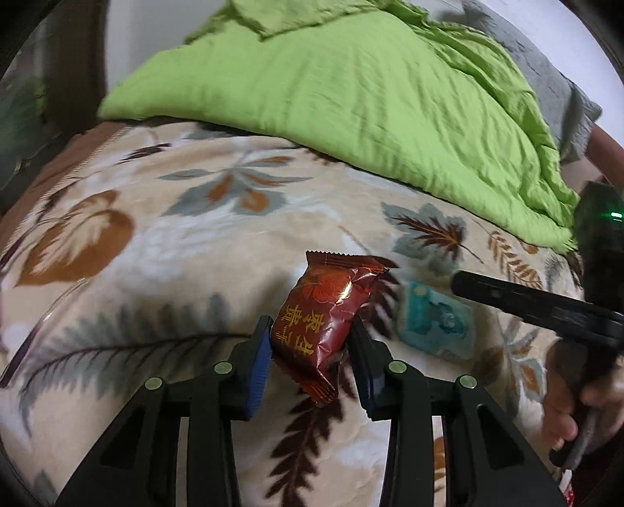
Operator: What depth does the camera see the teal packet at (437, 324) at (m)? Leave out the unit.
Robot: 0.169
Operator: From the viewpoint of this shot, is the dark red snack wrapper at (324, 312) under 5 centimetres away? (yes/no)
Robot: No
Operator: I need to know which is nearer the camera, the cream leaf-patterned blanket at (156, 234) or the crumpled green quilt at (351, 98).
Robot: cream leaf-patterned blanket
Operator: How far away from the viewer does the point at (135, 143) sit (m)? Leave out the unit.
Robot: 0.262
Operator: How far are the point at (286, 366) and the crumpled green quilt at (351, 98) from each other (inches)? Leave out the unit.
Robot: 14.0
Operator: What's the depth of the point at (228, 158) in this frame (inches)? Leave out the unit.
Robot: 10.4
